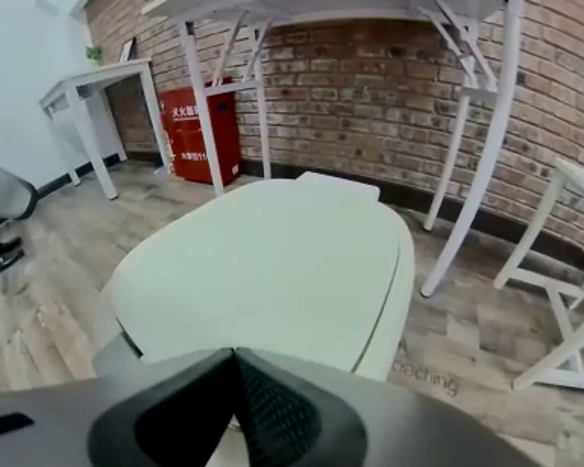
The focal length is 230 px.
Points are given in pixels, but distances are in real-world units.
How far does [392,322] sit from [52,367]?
77.2 cm

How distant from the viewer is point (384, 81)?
75.7 cm

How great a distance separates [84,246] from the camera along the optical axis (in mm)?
744

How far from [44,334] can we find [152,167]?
4.559 feet

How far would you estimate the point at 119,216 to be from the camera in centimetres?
94.0

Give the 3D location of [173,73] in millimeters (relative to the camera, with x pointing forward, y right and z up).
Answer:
(1050, -641, 949)

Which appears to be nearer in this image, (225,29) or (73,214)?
(225,29)

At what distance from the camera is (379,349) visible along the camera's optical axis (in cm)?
12.2

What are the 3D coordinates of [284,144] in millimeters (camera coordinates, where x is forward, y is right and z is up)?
(1079, -27, 431)

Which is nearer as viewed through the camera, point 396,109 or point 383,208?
point 383,208

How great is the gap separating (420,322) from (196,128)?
116.2 cm

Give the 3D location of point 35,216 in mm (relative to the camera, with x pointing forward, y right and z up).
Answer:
(965, -1745, 139)

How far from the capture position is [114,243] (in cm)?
76.6

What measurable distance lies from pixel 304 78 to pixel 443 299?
0.938 meters

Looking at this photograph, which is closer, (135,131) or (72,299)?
(72,299)

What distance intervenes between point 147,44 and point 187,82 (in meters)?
0.419

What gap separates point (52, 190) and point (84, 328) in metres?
1.728

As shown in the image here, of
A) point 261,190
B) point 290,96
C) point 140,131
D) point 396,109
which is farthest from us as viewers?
point 140,131

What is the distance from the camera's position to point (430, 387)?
16.52 inches

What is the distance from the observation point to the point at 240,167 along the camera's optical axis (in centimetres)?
122.9

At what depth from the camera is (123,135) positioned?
1.557 m

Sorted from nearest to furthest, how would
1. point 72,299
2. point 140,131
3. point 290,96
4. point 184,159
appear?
1. point 72,299
2. point 290,96
3. point 184,159
4. point 140,131

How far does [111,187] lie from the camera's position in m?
1.065
